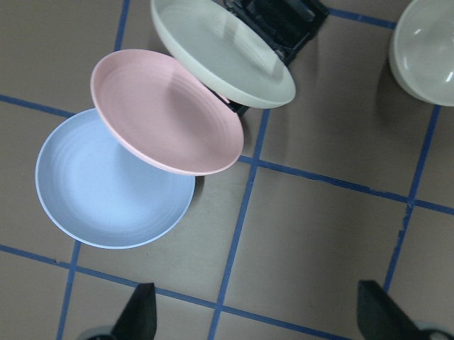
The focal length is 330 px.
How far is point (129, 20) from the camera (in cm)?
49.3
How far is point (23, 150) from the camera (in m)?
0.518
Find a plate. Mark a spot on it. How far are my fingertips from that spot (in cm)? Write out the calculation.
Where the fingertips would meet: pixel (254, 289), depth ~ 16.0 cm
Plate: pixel (106, 197), depth ~ 45.9 cm
Forward = object depth - fingertip depth = 45.9 - 16.0 = 29.9 cm
Right of the fingertips ~ -18.3 cm
Down from the fingertips ~ -2.0 cm
Straight-line distance = sqrt(forward**2 + right**2 + down**2) = sqrt(29.9**2 + (-18.3)**2 + (-2.0)**2) = 35.1 cm
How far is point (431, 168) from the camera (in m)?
0.490
